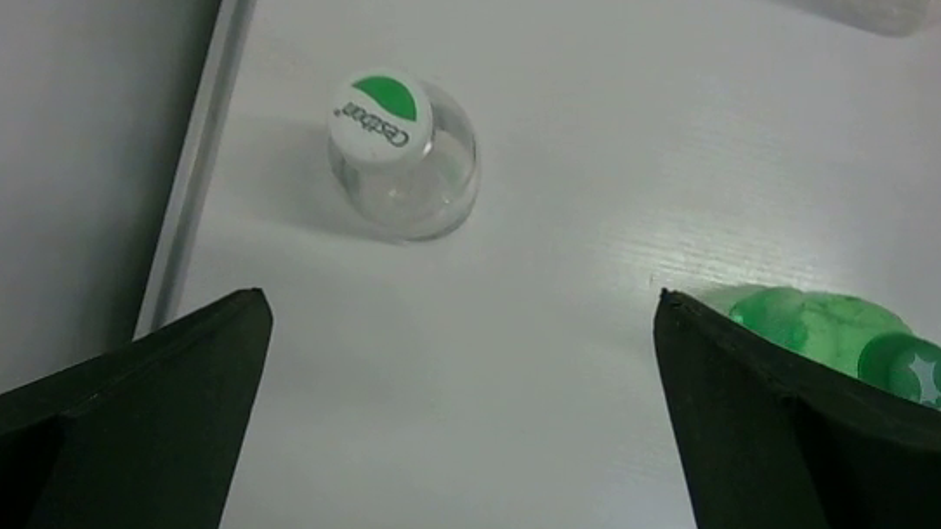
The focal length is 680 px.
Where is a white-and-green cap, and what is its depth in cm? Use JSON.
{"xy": [381, 124], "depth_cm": 20.3}
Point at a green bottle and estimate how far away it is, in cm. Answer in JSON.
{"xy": [851, 335], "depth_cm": 29.2}
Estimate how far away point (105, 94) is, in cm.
45.4
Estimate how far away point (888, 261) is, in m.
0.423
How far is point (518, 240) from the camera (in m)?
0.426
